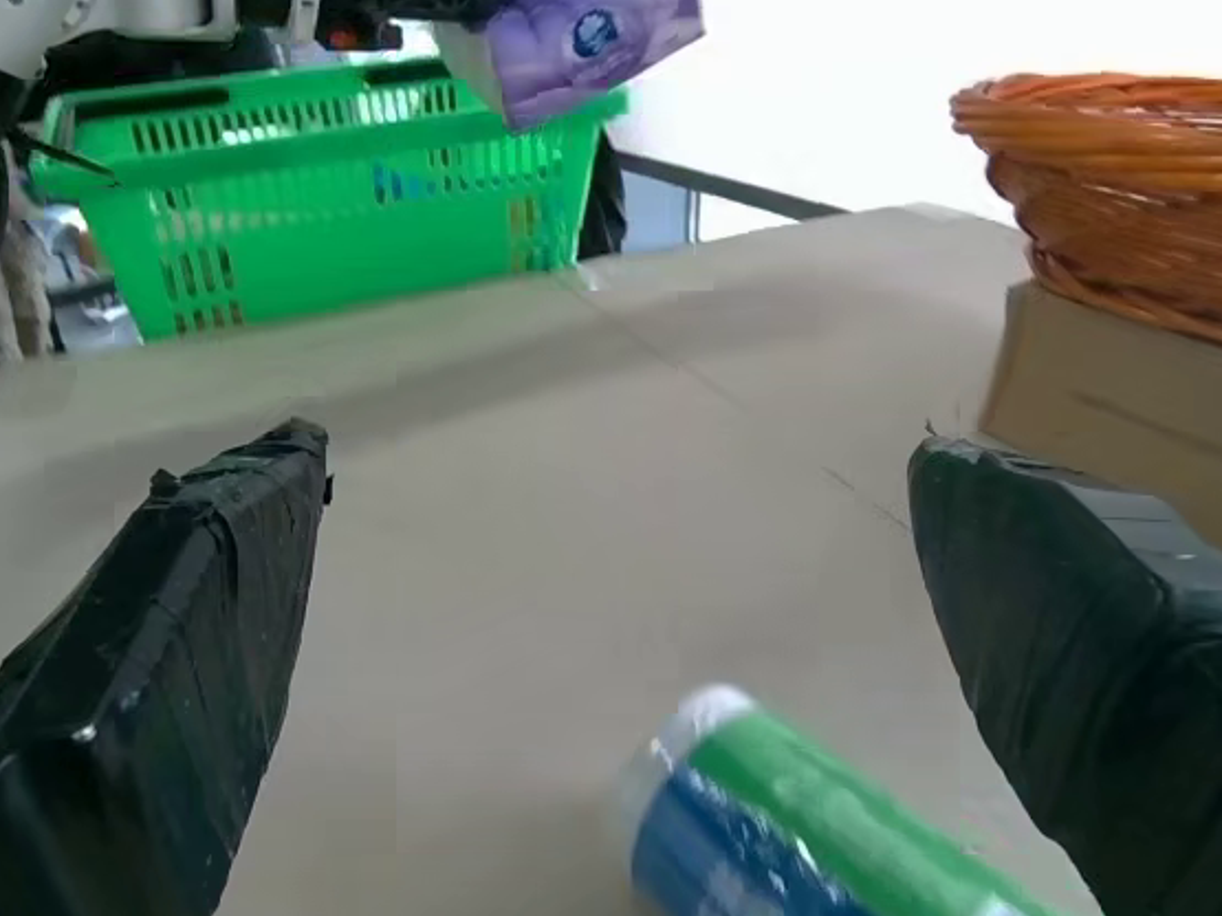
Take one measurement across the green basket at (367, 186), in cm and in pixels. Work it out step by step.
Actual span ≈ 35.3 cm
Endpoints: (87, 220), (592, 159)
Span in pixels = √((592 - 87)² + (220 - 159)²) = 509 px
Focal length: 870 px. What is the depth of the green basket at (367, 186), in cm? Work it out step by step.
Distance = focal length × actual span / span in pixels = 870 × 35.3 / 509 = 60.3 cm
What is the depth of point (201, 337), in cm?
55.5
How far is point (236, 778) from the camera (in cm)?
7.2
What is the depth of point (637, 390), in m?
0.490
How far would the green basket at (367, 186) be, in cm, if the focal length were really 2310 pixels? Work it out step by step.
Distance = focal length × actual span / span in pixels = 2310 × 35.3 / 509 = 160.2 cm
